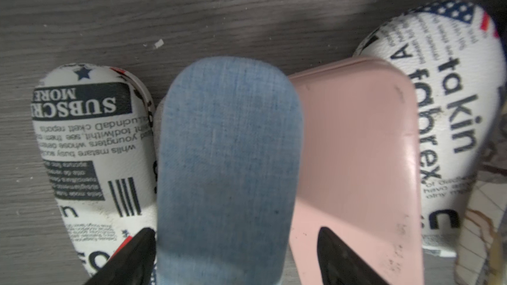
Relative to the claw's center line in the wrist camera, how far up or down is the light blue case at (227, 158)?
Looks like 1.9 inches up.
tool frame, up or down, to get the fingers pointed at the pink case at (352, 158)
Move the gripper up.
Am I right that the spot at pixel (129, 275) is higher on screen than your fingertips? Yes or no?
No.
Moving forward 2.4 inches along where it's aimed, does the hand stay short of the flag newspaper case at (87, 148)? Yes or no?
no
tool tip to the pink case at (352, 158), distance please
Roughly 2.6 inches.
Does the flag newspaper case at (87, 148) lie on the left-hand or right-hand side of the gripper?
Confirmed: left.
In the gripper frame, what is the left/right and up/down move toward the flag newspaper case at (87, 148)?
Move 2.9 inches left and 1.3 inches up.
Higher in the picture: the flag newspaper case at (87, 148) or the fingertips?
The flag newspaper case at (87, 148) is higher in the picture.
